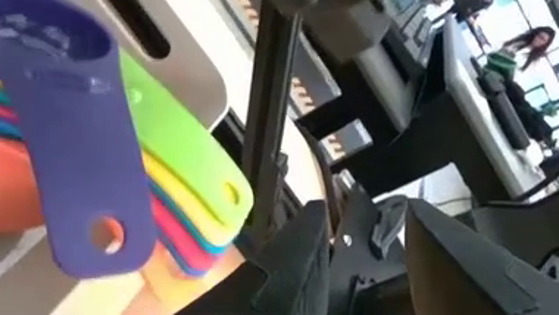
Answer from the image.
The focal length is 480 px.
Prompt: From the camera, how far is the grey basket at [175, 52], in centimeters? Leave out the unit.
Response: 27.7

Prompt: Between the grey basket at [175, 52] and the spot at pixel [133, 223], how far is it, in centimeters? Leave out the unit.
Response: 14.2

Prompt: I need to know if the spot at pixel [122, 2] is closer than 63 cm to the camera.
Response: Yes

